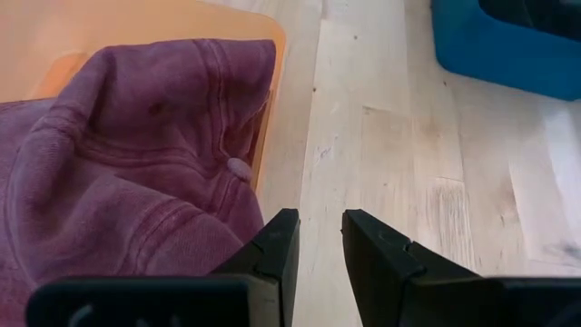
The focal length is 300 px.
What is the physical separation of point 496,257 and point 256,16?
0.30m

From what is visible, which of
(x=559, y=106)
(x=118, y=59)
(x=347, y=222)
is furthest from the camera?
(x=559, y=106)

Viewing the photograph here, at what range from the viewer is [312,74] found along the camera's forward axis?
0.27 m

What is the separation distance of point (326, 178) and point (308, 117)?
2.22 inches

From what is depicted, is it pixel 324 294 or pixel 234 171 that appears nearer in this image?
pixel 234 171

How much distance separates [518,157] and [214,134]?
277mm

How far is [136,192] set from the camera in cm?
10.7

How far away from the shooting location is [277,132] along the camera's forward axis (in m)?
0.24

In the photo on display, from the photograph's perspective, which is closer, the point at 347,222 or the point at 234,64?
the point at 347,222

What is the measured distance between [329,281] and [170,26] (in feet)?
0.82

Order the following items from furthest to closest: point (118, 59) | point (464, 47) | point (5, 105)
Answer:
point (464, 47) > point (5, 105) > point (118, 59)

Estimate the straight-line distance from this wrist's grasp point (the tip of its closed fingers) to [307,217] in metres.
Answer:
0.11

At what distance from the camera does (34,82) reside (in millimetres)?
220

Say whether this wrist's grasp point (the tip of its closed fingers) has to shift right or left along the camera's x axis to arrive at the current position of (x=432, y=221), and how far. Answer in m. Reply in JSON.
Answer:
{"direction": "right", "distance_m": 0.100}

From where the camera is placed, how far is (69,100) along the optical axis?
0.12m

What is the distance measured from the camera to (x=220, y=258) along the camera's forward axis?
0.10 metres

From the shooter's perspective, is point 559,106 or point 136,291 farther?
point 559,106

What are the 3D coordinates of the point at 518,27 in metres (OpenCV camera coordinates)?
(0.190, -0.117, 0.245)

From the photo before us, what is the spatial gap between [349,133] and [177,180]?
0.16 m

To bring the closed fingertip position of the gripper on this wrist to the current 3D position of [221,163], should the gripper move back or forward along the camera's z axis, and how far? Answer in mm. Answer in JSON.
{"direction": "forward", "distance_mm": 52}

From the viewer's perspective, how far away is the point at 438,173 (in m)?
0.25

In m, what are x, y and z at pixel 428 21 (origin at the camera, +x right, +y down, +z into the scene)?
(0.155, -0.165, 0.332)

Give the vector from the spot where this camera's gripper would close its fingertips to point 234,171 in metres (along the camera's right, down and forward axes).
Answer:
(-0.041, -0.016, 0.045)

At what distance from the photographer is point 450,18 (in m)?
0.28

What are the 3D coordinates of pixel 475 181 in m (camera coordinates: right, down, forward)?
(0.158, 0.013, 0.254)

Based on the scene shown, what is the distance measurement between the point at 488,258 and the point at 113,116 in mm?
270

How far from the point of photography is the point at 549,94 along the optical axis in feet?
1.02
